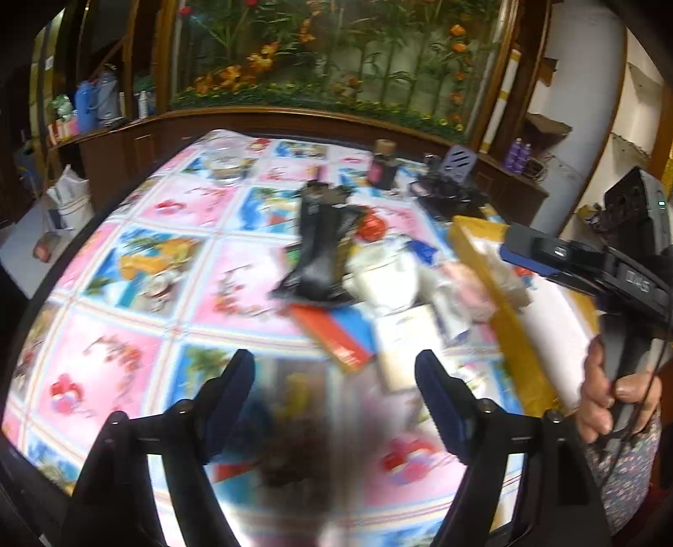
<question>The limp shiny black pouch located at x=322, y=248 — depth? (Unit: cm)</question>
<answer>21.1 cm</answer>
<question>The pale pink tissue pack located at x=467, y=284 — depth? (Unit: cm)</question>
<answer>26.1 cm</answer>
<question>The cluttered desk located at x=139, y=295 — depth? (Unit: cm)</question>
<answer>21.2 cm</answer>
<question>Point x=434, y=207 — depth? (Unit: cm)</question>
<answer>43.7 cm</answer>
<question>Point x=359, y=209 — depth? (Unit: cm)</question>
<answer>26.0 cm</answer>
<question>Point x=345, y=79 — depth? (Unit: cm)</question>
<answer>103.4 cm</answer>
